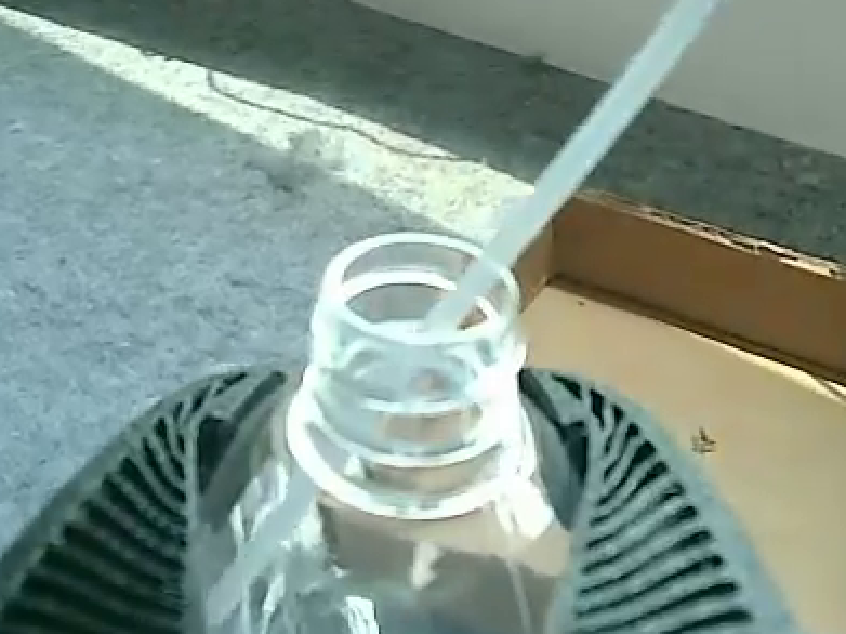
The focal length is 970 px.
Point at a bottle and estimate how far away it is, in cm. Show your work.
Location: (401, 596)
Edges: (245, 473), (542, 473)
Size in pixels = 542 - 245 = 297 px
True size ≈ 3.2 cm
Distance = focal length × true size / size in pixels = 970 × 3.2 / 297 = 10.5 cm
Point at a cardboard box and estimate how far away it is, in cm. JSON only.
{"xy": [825, 388], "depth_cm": 33.9}
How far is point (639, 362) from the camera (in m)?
0.345
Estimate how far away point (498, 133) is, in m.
0.474
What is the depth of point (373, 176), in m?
0.437
